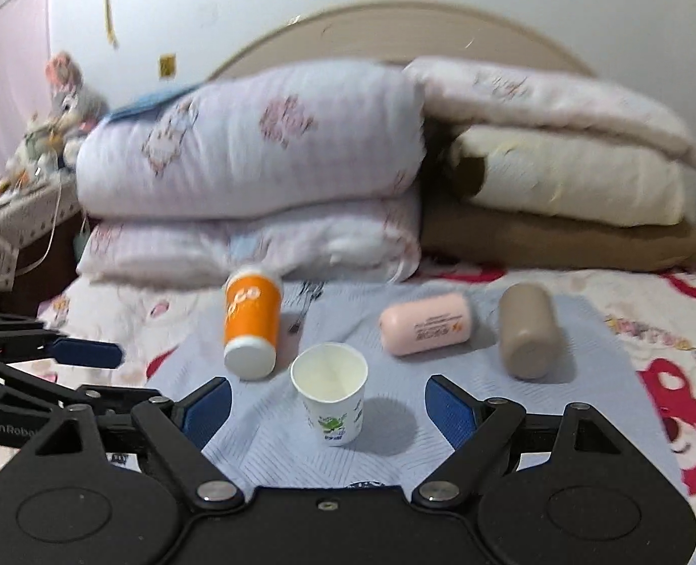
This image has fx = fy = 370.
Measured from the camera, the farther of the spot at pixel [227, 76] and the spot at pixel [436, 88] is the spot at pixel [227, 76].
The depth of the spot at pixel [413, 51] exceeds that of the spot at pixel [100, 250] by 10.1 in.
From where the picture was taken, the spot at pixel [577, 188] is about 21.5 in away.
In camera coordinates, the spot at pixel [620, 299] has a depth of 21.1 in.
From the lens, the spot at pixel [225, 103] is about 20.3 in away.
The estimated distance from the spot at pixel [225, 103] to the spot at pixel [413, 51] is 23.7 in.
